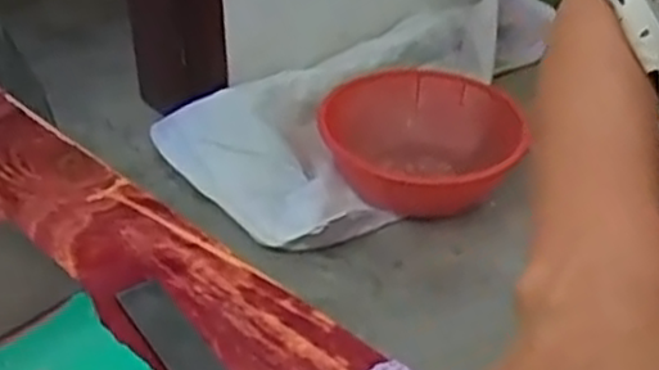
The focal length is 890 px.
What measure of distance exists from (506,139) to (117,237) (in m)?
1.321

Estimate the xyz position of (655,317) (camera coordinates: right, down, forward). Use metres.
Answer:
(0.091, 0.037, 0.248)

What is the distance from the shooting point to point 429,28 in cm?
207.5

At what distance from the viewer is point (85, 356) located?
257 millimetres

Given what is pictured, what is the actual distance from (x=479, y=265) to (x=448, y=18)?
33.77 inches

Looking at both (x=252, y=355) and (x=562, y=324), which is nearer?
(x=562, y=324)

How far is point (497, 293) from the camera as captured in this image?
1369 mm

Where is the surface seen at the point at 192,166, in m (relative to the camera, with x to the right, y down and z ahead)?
(-0.237, -0.032, 1.539)

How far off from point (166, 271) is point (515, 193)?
1.241m

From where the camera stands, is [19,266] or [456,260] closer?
[19,266]

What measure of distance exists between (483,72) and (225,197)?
795 millimetres

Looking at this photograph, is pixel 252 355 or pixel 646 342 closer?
pixel 646 342

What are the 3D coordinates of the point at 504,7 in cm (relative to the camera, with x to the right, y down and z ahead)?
(39.6, -40.2, 203.7)

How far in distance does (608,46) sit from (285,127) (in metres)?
1.303

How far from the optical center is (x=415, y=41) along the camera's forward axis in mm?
2023

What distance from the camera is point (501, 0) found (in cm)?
203.5

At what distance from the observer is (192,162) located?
1.539m

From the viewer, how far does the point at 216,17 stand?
5.985ft

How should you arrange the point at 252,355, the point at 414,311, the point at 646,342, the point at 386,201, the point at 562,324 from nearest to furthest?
1. the point at 646,342
2. the point at 562,324
3. the point at 252,355
4. the point at 414,311
5. the point at 386,201

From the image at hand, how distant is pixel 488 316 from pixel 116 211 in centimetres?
100.2

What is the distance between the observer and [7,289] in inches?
10.46

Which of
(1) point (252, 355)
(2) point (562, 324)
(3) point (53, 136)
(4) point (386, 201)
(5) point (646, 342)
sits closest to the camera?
(5) point (646, 342)

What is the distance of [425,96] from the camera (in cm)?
174.2
